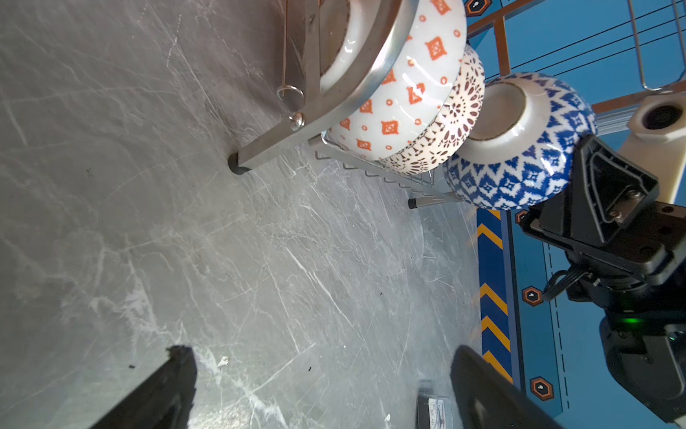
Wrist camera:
What's the depth of the point at <314, 417> in this frame? No need to be exact. Tell me briefly. The point at <314, 417> sits 0.24 m from the camera.
how far apart the point at <37, 119> and the point at <314, 417>
No need to be exact. Use a full sentence. The segment joining the point at <37, 119> and the point at <314, 417> has a length of 0.28 m.
Can you tell how far the point at <37, 119> is from the camera? No need to be exact. Use a full sentence. From where the picture was taken, the point at <37, 119> is about 0.12 m away.
Please report the distance between the lens and the point at <269, 51>. No need to be exact. Use a full sentence. Relative to the camera, the point at <269, 51> sits at a depth of 0.24 m.
Give the depth of the point at <15, 39> relative to the camera. No need to be exact. Use a full sentence. The camera sees the point at <15, 39> at a depth of 0.12 m.
Camera-to-point at <83, 428> range? No need to be exact. Tell me briefly. The camera depth at the point at <83, 428> is 0.12 m.
Depth to the point at <268, 371>, please. No need to be exact. Use a full sentence. The distance between the lens and the point at <268, 371> is 0.21 m.
Where along the depth axis is the point at <575, 340>, counting from the camera? No need to be exact. Use a full sentence. The point at <575, 340> has a depth from the camera of 0.65 m.
